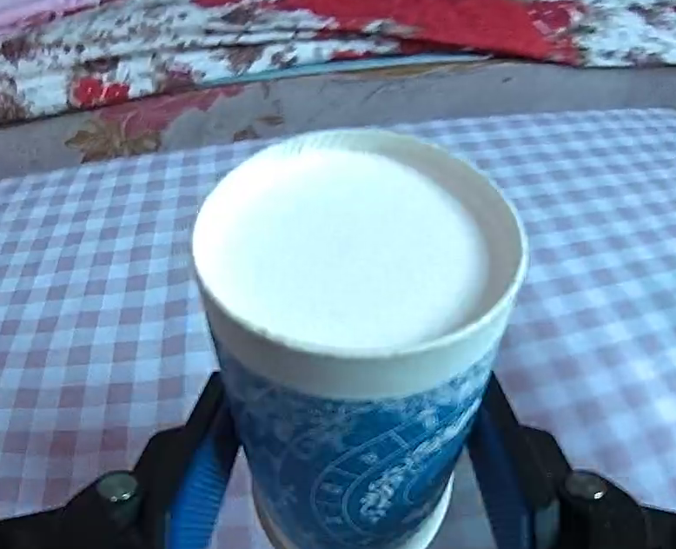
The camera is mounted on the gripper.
(1) Give a pixel on a blue-and-white paper cup, and its distance along the optical axis in cm. Write "n/a" for anything that's not in the picture.
Solution: <357, 353>, 7 cm
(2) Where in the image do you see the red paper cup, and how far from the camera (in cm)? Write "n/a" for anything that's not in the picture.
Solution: n/a
(3) How far back from the lens is the spot at <7, 53>? No need to be exact.
Solution: 45 cm
